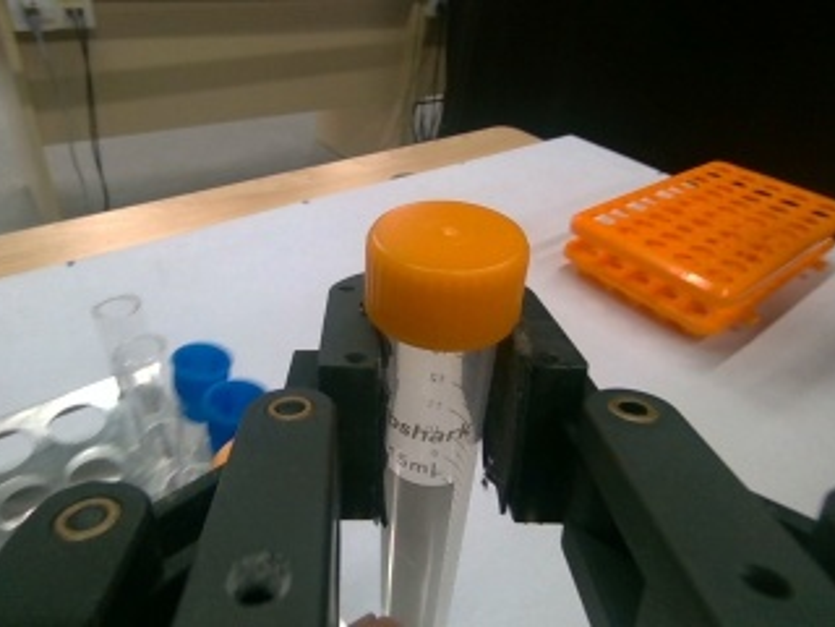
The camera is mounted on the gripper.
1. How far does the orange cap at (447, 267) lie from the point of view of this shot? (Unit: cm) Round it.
Approx. 8 cm.
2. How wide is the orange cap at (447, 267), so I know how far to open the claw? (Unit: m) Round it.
Approx. 0.02 m.
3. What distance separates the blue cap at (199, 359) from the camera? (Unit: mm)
Approx. 156 mm.
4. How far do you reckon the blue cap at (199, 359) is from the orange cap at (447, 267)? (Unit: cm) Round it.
Approx. 10 cm.
